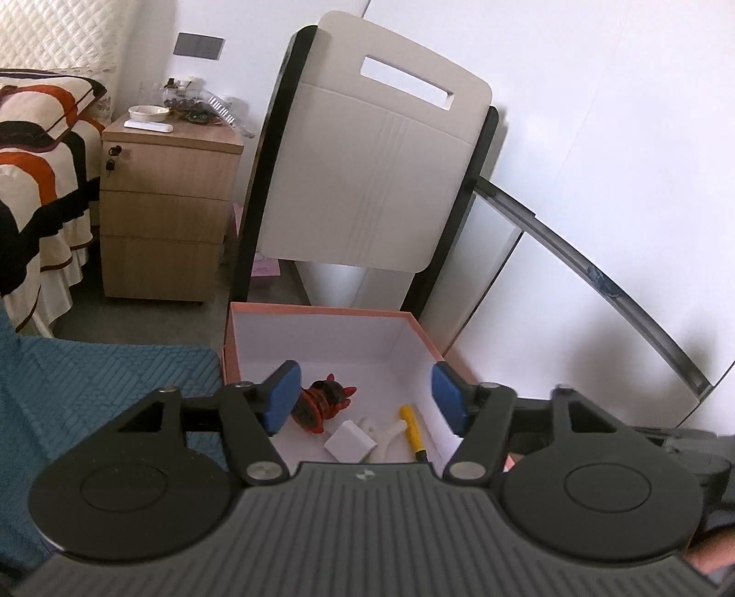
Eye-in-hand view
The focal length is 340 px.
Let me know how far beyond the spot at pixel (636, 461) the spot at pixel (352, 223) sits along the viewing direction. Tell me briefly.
Depth difference is 17.2 inches.

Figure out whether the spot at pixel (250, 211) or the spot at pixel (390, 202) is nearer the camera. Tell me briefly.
The spot at pixel (250, 211) is closer to the camera.

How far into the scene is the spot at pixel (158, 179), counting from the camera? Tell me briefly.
About 30.6 inches.

